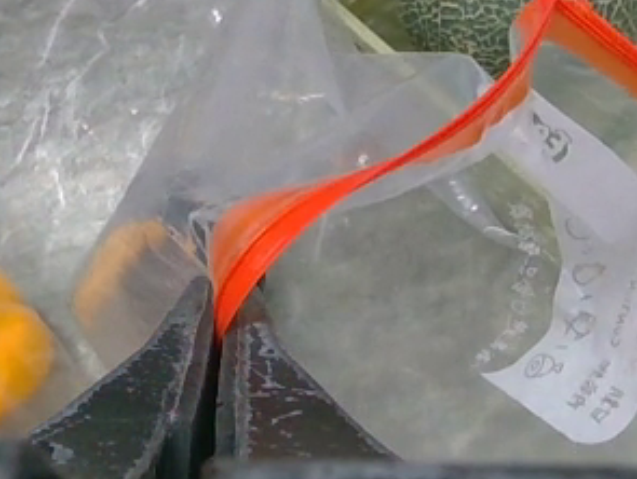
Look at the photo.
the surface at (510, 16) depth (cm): 33.7
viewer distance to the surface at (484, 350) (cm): 41.1
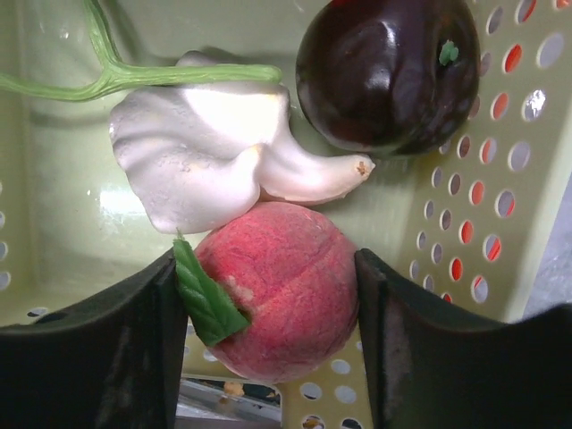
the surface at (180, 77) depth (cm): 14.0
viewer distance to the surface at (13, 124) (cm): 16.5
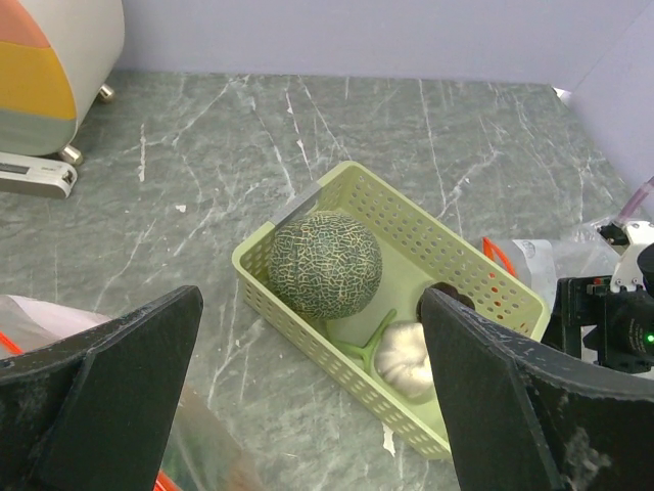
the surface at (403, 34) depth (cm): 67.9
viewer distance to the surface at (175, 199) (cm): 50.7
